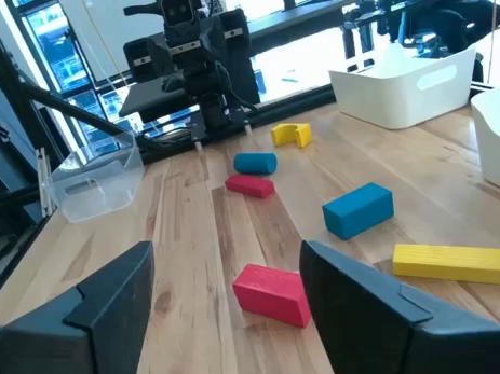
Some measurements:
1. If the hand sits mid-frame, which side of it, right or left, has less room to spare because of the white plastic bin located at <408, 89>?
Right
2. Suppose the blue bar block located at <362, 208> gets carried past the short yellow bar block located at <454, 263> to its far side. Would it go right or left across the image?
Right
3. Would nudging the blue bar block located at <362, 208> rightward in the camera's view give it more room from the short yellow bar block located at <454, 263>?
No
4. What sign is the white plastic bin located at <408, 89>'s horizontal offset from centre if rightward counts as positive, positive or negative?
Positive
